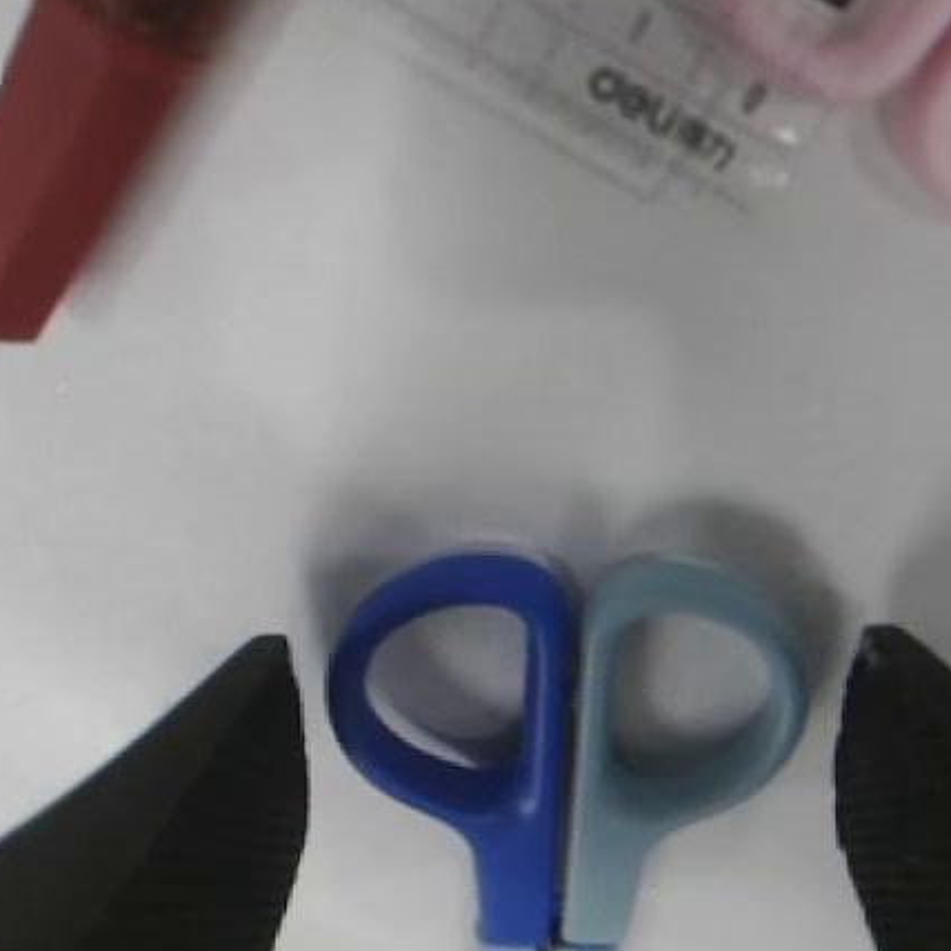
Relative to the jaws, the side-to-side position of the red glue stick at pixel (67, 136) is 4 cm left.
For pointing at the red glue stick at pixel (67, 136), the required shift in the wrist image is up.
Seen from the camera, the red glue stick at pixel (67, 136) lies at a depth of 9 cm.
